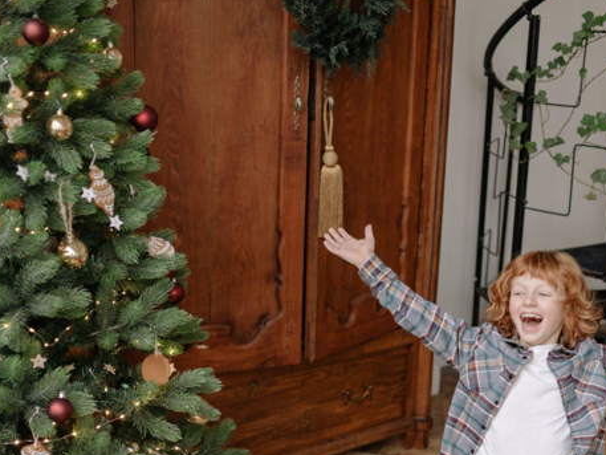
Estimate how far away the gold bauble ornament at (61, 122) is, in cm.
185.4
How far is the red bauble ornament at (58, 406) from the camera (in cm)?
186.0
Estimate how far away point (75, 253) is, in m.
1.902
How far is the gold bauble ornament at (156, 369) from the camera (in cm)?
209.6
